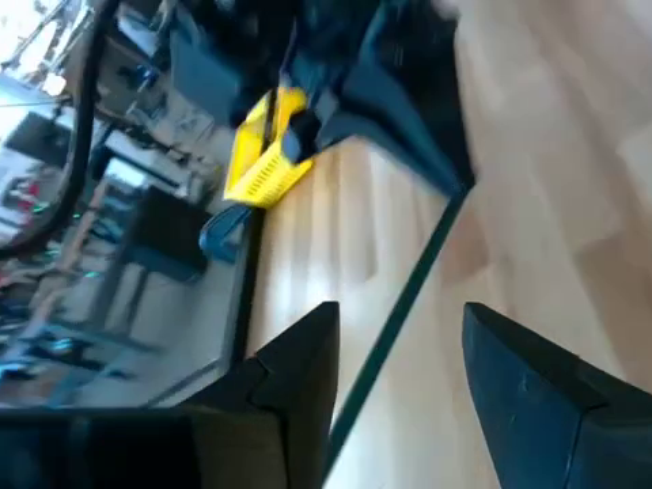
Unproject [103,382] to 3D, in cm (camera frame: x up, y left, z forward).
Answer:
(-110.4, 176.4, 367.1)

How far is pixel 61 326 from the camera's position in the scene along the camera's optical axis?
10.080 feet

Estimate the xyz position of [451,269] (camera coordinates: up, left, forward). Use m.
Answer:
(-0.016, -0.082, 0.279)

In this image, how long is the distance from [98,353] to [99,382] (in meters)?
0.298

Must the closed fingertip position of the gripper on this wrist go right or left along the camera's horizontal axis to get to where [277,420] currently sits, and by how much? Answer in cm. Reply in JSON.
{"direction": "left", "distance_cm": 2.7}

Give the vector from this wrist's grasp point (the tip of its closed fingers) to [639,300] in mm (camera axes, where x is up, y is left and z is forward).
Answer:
(-5, -118, 73)

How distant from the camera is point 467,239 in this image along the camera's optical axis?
27.8 centimetres

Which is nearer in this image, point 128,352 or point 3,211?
point 128,352

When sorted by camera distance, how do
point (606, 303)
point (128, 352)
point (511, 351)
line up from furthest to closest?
point (128, 352) > point (606, 303) > point (511, 351)

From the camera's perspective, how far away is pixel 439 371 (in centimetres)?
25.2

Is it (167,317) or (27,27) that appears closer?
(167,317)

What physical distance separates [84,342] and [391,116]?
385.0 cm

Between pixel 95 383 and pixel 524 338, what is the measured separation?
4197 mm

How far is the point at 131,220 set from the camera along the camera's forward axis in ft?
10.757

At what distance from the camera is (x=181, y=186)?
170.41 inches

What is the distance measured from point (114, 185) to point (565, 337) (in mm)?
4218

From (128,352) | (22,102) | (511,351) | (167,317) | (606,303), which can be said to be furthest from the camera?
(22,102)

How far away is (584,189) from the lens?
0.741ft

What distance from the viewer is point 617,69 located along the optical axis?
9.44 inches

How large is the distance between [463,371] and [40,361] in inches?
152.20

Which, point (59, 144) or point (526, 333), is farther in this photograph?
point (59, 144)

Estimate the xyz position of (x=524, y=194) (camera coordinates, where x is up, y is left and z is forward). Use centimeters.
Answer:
(3.0, -12.1, 25.6)

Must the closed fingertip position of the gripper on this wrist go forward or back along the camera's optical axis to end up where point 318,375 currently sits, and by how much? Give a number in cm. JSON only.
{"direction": "back", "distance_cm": 3.1}

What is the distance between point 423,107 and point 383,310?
0.172 m

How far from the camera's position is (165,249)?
3248mm

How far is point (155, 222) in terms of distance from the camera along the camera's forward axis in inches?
131.06

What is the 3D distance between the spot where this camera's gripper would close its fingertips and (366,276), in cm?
24.2
